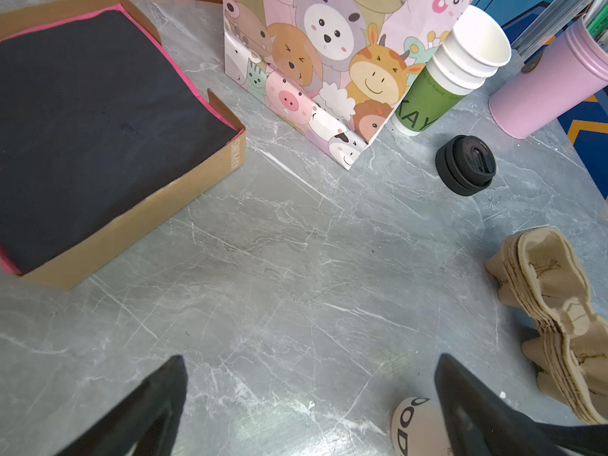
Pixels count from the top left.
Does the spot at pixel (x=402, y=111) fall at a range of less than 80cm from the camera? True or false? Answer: True.
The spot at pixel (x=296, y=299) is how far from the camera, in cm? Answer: 28.1
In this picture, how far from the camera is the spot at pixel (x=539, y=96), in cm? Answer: 42.4
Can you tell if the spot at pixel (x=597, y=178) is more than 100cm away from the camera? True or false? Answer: False.
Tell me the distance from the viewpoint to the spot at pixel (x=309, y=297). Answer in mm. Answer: 285
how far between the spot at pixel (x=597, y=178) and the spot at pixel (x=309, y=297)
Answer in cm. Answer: 75.5
